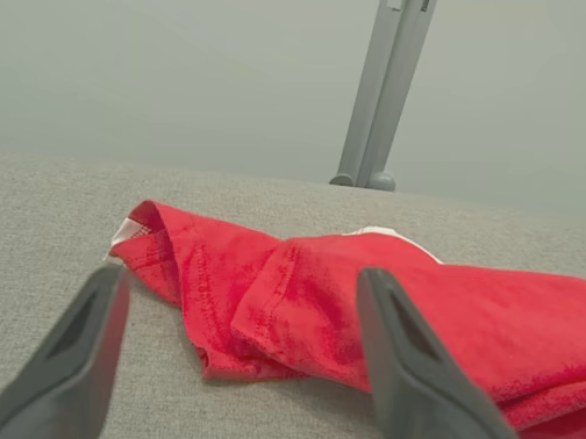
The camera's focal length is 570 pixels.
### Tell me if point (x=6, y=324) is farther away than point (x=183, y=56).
No

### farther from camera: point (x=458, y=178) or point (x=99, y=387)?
Point (x=458, y=178)

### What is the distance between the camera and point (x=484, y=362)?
0.240 m

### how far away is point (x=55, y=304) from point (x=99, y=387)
0.217 m

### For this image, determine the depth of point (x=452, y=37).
0.770 m

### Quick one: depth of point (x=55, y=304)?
0.278 m

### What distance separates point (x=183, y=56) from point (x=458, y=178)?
0.436 m

